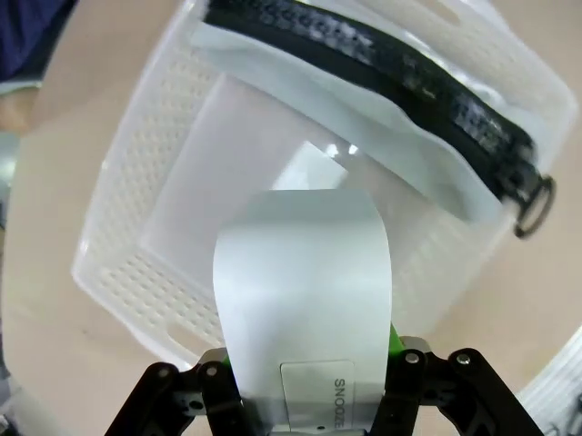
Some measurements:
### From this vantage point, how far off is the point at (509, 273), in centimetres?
23.6 cm

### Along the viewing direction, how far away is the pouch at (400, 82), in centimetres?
12.7 cm

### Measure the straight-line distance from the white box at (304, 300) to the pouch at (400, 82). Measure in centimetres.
10.2 cm

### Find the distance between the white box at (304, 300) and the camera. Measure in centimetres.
8.2 cm

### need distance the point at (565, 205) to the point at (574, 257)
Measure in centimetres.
5.3 cm

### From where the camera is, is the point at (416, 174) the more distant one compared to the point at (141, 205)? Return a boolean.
false

